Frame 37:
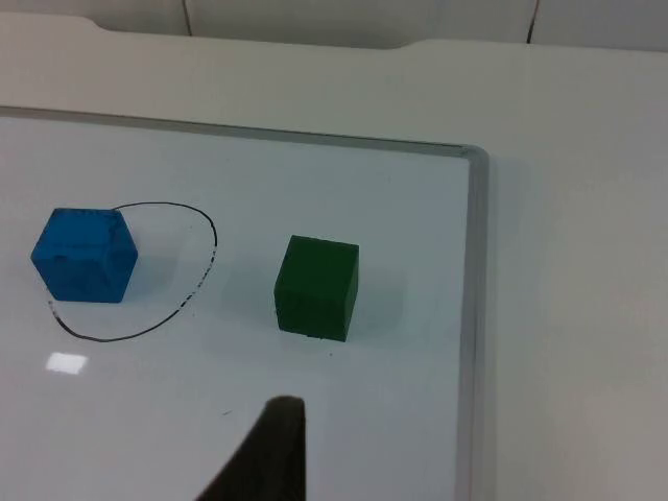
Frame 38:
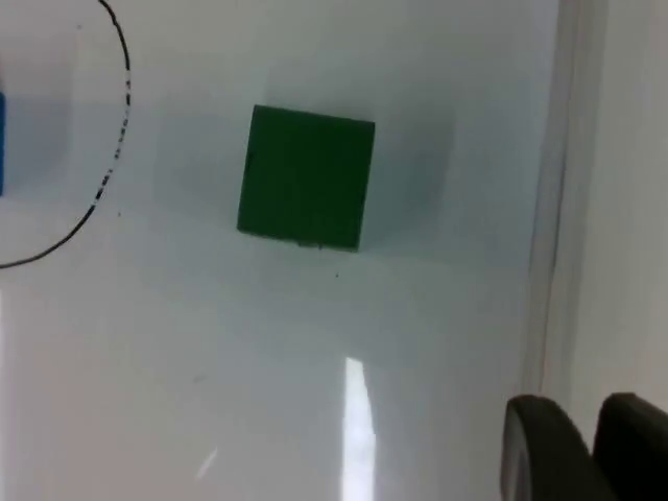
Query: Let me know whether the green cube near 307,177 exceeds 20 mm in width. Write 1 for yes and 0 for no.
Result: 1
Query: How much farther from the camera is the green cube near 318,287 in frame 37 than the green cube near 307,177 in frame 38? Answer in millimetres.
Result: 161 mm
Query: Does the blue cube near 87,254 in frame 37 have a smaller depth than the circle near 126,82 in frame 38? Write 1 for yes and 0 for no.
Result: 0
